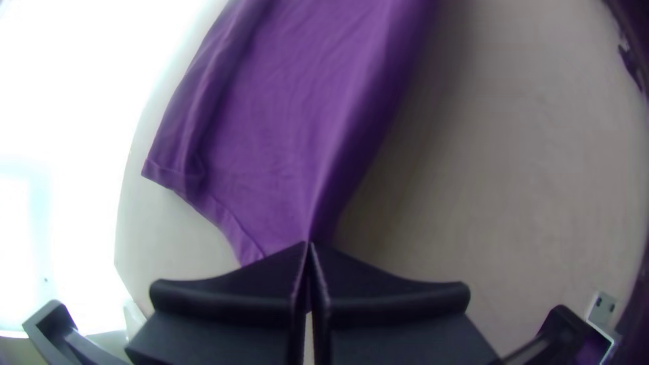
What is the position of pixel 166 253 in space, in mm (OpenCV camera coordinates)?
(-179, 85, 248)

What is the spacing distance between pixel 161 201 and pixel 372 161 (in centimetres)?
26.3

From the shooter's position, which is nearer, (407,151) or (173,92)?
(407,151)

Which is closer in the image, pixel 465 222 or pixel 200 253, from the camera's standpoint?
pixel 465 222

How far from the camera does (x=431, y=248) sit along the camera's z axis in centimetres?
12.8

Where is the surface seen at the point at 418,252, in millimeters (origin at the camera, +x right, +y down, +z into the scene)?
(70, 41, 132)

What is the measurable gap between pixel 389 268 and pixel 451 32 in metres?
0.19

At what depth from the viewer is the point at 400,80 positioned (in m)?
0.14

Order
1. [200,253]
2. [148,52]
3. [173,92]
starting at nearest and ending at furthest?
[200,253]
[173,92]
[148,52]

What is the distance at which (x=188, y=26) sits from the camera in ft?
1.04

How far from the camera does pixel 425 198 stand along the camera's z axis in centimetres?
13.4

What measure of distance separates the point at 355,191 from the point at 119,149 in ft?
1.81

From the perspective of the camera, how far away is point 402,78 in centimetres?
14.5

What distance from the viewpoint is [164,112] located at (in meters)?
0.26

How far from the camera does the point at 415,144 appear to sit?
0.14m

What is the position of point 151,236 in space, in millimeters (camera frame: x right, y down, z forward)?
(-221, 70, 270)

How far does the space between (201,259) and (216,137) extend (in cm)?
12.9

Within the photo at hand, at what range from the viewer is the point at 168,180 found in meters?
0.25

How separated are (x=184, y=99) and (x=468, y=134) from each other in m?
0.30

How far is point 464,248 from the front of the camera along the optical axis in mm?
118

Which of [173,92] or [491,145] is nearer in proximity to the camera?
[491,145]

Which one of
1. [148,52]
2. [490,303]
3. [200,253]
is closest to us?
[490,303]

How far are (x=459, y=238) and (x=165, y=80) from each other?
1.430ft
